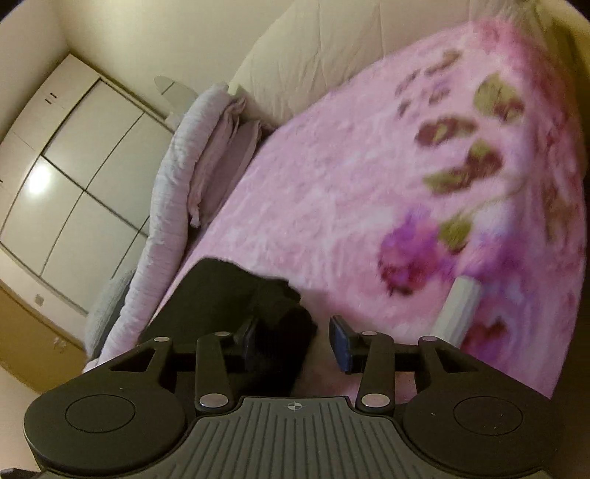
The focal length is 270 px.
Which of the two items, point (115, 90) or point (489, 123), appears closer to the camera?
point (489, 123)

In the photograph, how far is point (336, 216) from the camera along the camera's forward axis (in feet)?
0.83

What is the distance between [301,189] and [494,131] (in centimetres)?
26.6

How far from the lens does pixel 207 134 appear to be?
79.8 cm

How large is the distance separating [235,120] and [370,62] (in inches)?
22.61

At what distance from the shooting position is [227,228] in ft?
2.02

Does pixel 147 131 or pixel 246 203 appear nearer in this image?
pixel 246 203

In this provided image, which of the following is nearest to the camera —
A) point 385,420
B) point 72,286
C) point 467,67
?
point 385,420

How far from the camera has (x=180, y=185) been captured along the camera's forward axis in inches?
30.30

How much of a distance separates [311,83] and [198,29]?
0.71 meters

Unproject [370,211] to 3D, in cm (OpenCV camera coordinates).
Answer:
(6.0, -3.7, 21.5)

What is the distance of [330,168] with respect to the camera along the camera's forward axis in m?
0.34

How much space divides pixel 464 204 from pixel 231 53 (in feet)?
3.80

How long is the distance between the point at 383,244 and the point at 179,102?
187.5 cm

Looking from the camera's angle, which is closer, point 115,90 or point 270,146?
point 270,146

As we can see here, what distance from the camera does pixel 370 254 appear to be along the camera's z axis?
0.19 meters

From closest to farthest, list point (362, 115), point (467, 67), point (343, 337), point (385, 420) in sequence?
point (385, 420)
point (343, 337)
point (467, 67)
point (362, 115)

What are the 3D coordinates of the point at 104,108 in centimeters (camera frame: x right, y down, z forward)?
(-160.5, -125.5, 166.7)

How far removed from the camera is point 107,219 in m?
1.80

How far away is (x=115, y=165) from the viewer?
1.79 m

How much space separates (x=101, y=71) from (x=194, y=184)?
215.0 centimetres

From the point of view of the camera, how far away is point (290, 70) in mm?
625

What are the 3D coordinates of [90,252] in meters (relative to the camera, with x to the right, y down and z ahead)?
(-1.612, -0.040, 1.751)
